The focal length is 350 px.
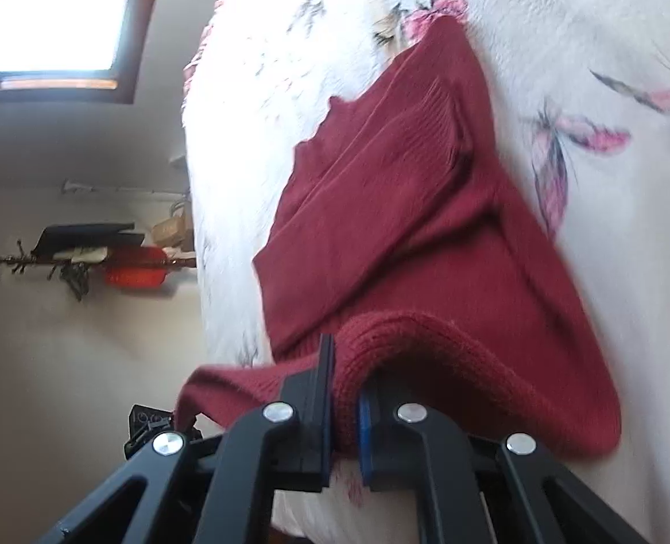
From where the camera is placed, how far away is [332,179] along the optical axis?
0.40 m

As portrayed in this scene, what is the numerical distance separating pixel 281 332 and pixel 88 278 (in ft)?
7.74

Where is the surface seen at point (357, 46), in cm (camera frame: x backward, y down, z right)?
(-36.6, -27.2, 2.5)

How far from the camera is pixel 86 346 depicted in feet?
6.48

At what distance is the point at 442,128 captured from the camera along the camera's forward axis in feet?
0.79

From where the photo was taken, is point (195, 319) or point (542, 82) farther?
point (195, 319)

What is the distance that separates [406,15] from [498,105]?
170 mm

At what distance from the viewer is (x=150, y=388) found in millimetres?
2154

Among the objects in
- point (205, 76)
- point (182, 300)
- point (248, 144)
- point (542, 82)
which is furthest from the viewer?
point (182, 300)

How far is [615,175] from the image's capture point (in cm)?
14.1

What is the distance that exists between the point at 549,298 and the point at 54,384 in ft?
8.77

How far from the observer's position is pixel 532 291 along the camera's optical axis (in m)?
0.19

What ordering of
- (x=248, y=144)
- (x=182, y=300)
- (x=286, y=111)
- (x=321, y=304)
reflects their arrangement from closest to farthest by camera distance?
(x=321, y=304)
(x=286, y=111)
(x=248, y=144)
(x=182, y=300)

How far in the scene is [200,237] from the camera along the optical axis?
1.08 metres

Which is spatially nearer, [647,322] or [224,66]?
[647,322]

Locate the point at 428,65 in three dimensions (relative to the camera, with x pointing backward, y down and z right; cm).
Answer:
(-24.8, -16.9, 7.6)

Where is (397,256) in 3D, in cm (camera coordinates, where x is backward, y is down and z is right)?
(-29.1, -1.3, 5.2)

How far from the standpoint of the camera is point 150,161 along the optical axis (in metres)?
2.33

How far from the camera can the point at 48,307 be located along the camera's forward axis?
1.88m

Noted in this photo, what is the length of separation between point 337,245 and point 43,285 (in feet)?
8.44

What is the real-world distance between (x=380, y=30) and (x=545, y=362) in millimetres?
362

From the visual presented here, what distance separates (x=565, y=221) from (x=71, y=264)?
2404 millimetres

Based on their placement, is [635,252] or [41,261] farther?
[41,261]
